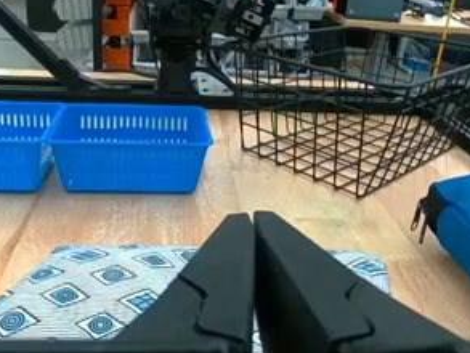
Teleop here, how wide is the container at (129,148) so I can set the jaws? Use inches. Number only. 5.5
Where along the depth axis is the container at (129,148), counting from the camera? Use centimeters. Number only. 47.1
